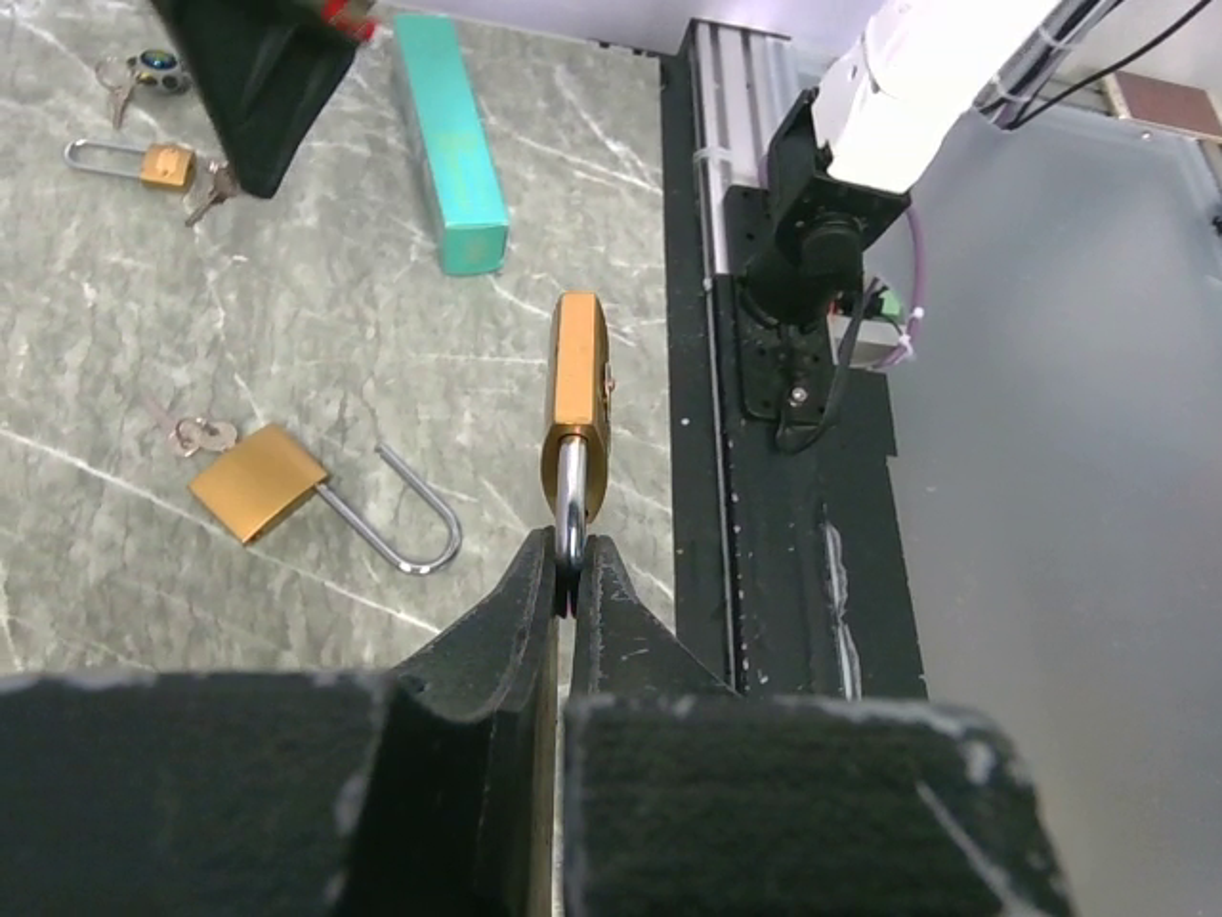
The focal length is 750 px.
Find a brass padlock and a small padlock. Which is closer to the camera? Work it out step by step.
Brass padlock: at (575, 459), depth ≈ 12.9 cm
Small padlock: at (167, 163), depth ≈ 46.7 cm
Comparison: 12.9 < 46.7
Closer to the camera: brass padlock
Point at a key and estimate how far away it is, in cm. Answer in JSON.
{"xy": [210, 201], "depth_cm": 47.6}
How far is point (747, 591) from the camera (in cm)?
45.1
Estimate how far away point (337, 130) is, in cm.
52.1
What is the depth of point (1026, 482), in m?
0.528
